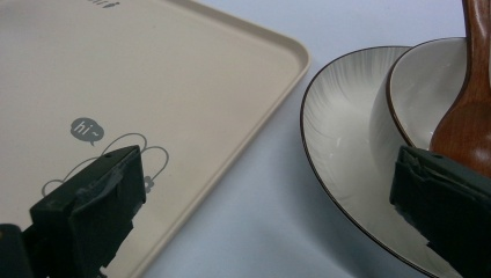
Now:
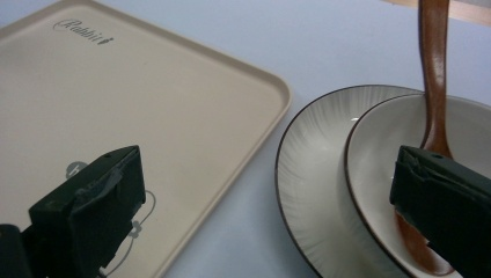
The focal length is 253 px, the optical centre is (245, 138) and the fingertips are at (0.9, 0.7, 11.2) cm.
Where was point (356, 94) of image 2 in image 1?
[378, 55]
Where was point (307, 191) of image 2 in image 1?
[333, 149]
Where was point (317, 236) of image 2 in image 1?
[349, 190]
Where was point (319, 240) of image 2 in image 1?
[350, 193]
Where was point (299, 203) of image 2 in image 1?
[327, 159]
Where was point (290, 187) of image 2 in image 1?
[317, 143]
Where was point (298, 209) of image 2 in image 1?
[326, 164]
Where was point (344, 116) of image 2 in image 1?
[365, 76]
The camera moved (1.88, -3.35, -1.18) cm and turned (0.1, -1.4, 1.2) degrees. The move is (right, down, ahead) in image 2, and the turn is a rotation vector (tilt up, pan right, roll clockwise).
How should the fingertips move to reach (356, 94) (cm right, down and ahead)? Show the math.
Same point in image 1: (378, 55)
Lens distortion: small
Corrected for the turn = (378, 55) rotated by (-0.1, 1.4, -1.2) degrees = (384, 52)
Parallax in y = 52 - 94 = -42 px
Pixels from centre = 52 - 138 = -86 px
Depth = (focal length × move down - pixels from centre × move ahead) / parallax = (253 × (-3.35) - (-86) × (-1.18)) / (-42) = (-847.55 - 101.48) / (-42) = -949.03 / (-42) = 22.6 cm
Right of the camera = (x - centre x) × depth / focal length = (356 - 245) × 22.6 / 253 = 9.9 cm
Down from the camera = (y - centre y) × depth / focal length = (94 - 138) × 22.6 / 253 = -3.9 cm
From the fingertips = (right, down, depth) - fingertips = (9.9, -3.9, 22.6) - (0.9, 0.7, 11.2) = (9.0, -4.6, 11.4) cm
Between the fingers? no
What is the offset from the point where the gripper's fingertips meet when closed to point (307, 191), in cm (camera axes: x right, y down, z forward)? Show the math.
Same point in image 1: (333, 149)
Lens distortion: small
Corrected for the turn = (333, 149) rotated by (-0.1, 1.4, -1.2) degrees = (340, 148)
Parallax in y = 148 - 191 = -43 px
Pixels from centre = 148 - 138 = 10 px
Depth = (focal length × move down - pixels from centre × move ahead) / parallax = (253 × (-3.35) - 10 × (-1.18)) / (-43) = (-847.55 - (-11.8)) / (-43) = -835.75 / (-43) = 19.4 cm
Right of the camera = (x - centre x) × depth / focal length = (307 - 245) × 19.4 / 253 = 4.8 cm
Down from the camera = (y - centre y) × depth / focal length = (191 - 138) × 19.4 / 253 = 4.1 cm
From the fingertips = (right, down, depth) - fingertips = (4.8, 4.1, 19.4) - (0.9, 0.7, 11.2) = (3.9, 3.4, 8.2) cm
Between the fingers? no
